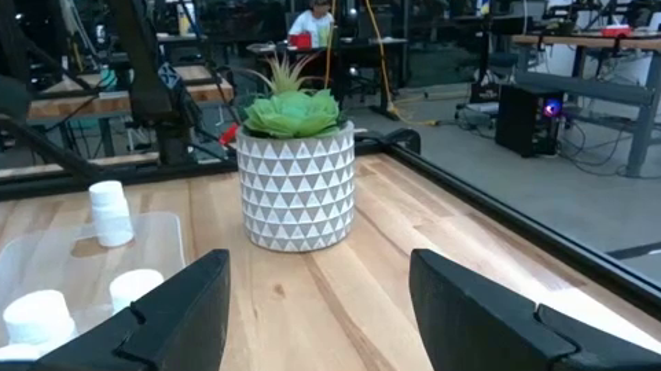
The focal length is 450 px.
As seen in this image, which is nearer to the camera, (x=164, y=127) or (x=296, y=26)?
(x=164, y=127)

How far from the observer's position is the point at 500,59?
3.965m

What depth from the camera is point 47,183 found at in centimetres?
65.6

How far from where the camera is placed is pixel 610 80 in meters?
3.341

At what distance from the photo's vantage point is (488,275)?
441 millimetres

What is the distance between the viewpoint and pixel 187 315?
0.228 ft

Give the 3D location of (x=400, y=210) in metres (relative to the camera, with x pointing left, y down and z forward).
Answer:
(-0.089, 0.033, 0.589)

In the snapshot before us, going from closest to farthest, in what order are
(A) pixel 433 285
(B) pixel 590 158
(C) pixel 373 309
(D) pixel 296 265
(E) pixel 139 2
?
1. (A) pixel 433 285
2. (C) pixel 373 309
3. (D) pixel 296 265
4. (E) pixel 139 2
5. (B) pixel 590 158

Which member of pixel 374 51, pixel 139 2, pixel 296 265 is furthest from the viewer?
pixel 374 51

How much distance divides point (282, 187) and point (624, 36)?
3194 millimetres

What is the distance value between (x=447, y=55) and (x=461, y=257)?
441.6 centimetres

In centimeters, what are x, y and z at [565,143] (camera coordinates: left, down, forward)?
(-179.1, -31.8, 361.4)

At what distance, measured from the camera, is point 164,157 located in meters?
0.716

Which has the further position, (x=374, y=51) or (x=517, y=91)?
(x=374, y=51)

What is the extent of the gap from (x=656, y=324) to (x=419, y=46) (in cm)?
435.6

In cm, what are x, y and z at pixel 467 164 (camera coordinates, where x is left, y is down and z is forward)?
(-97.0, -14.9, 330.5)

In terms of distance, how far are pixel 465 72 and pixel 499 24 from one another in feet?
3.183

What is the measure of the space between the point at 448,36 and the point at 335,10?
1.122 metres

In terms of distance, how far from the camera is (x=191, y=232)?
0.534 metres

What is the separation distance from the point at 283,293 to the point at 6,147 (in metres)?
1.618

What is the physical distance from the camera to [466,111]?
4.404 metres

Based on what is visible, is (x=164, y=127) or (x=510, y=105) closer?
(x=164, y=127)

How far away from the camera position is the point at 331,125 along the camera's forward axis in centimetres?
47.9
